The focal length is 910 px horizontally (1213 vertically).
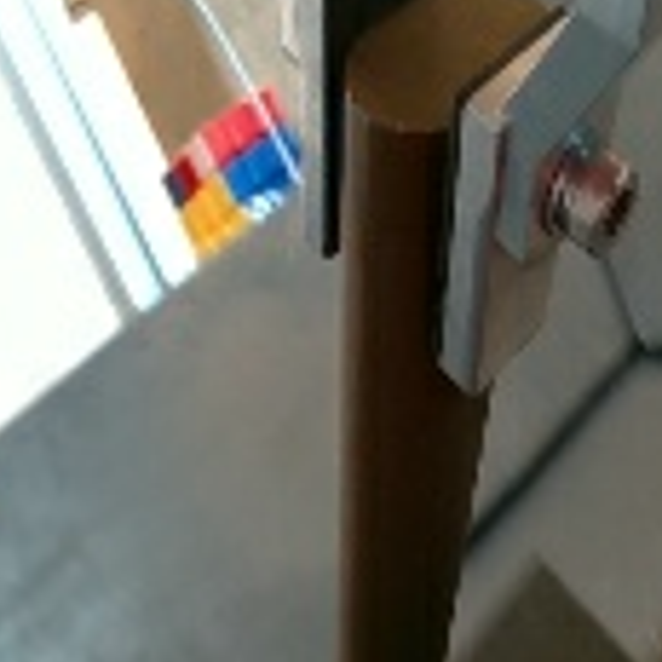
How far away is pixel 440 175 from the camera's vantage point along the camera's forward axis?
0.13 metres

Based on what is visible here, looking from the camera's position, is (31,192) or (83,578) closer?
(83,578)

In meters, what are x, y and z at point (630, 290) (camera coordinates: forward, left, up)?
(0.473, -0.158, 0.016)

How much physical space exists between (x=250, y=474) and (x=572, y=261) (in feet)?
0.67

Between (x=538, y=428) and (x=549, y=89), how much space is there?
0.34 meters

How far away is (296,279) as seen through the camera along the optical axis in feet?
1.65

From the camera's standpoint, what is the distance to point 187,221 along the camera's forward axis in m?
1.77

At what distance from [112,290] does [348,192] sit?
45.8 centimetres

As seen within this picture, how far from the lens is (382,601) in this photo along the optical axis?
0.19m

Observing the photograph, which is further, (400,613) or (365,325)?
(400,613)

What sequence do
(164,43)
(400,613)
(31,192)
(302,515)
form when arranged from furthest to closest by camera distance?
(164,43) → (31,192) → (302,515) → (400,613)

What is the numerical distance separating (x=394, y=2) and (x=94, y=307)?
1.527 ft

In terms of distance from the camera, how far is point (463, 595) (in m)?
0.38

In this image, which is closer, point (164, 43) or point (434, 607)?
point (434, 607)

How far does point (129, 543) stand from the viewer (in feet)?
1.35

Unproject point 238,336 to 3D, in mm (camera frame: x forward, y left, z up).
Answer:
(481, 48, -3)

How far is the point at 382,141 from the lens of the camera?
126 mm

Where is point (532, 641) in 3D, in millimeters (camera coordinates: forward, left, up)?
(257, -59, -68)

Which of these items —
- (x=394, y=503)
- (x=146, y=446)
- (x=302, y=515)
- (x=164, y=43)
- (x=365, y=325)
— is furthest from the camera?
(x=164, y=43)

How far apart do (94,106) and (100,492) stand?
21.1cm

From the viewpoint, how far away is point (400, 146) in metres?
0.12

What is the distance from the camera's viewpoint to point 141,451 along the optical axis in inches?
17.38

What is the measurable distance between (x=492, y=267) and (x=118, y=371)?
37.1 centimetres
